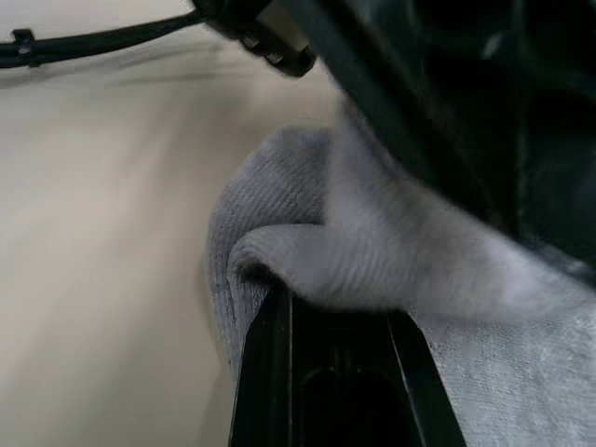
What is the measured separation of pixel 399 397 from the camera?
5.5cm

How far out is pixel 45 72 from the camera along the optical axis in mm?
197

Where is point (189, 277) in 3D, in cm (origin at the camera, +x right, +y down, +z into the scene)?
(-3.2, 1.6, 10.5)

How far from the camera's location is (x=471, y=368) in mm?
83

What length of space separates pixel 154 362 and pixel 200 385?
0.55 inches

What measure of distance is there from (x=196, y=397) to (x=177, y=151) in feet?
0.328

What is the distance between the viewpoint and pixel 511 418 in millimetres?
78

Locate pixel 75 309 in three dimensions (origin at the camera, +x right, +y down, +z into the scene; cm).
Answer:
(-6.3, 2.5, 10.1)

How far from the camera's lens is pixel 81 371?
90 mm

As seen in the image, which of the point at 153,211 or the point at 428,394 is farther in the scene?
the point at 153,211

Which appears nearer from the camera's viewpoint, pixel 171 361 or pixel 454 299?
pixel 454 299

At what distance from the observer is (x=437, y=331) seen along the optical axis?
8.5 cm

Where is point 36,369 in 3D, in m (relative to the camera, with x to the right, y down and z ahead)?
(-0.066, 0.037, 0.091)

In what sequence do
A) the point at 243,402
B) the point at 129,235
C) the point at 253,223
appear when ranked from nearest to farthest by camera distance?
the point at 243,402, the point at 253,223, the point at 129,235

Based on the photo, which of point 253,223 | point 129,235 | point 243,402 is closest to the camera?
point 243,402

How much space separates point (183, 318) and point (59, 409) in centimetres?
3.4

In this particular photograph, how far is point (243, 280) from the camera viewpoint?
8.3cm

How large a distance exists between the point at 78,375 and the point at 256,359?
0.058 m

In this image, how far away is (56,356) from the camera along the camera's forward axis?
0.093 m

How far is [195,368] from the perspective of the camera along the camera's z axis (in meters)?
0.088

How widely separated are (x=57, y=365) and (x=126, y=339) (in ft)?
0.057

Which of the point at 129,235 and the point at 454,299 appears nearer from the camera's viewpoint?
the point at 454,299

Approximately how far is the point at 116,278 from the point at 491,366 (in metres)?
0.102
